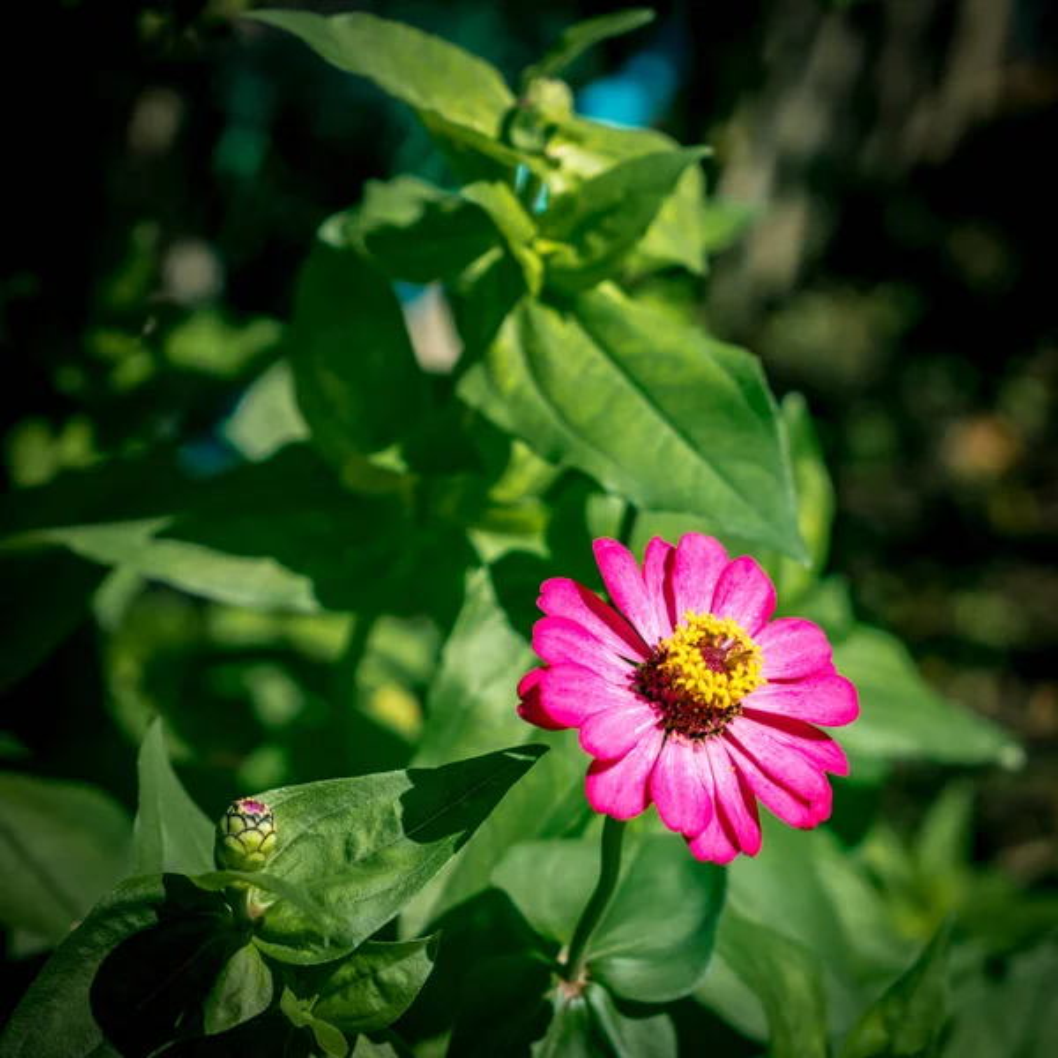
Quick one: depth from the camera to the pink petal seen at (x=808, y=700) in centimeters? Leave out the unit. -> 23.2
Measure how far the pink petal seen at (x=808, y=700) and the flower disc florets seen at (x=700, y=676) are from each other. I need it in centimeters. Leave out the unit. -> 1.8
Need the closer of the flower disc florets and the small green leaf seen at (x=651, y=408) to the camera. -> flower disc florets
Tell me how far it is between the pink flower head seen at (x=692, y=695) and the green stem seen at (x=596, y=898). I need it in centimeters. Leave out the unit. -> 3.3
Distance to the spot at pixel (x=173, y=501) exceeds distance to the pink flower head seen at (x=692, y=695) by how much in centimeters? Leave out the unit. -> 8.6
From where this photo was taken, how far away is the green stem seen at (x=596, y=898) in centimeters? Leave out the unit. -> 22.7
